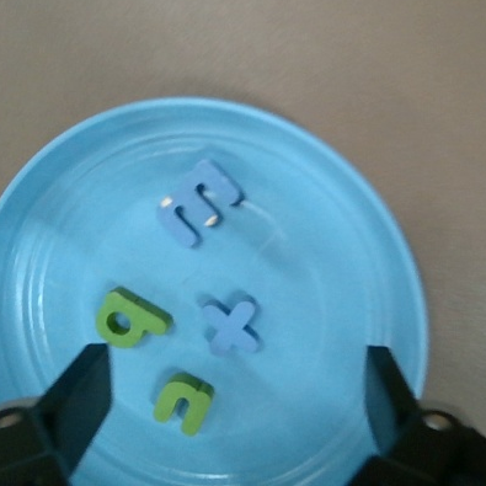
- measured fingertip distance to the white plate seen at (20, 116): Not in this picture
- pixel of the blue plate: (30, 252)
